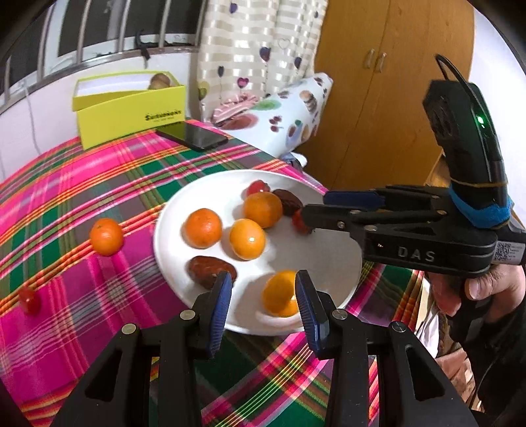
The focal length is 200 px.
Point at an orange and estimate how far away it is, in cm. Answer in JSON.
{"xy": [247, 237], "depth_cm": 16.4}
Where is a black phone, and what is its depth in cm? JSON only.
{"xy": [198, 138], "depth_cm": 34.0}
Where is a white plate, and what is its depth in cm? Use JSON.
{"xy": [331, 257], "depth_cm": 19.7}
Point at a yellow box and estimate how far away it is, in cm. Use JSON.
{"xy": [114, 105], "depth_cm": 28.4}
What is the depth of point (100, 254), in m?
0.152
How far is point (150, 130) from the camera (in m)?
0.379
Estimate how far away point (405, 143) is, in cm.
64.3
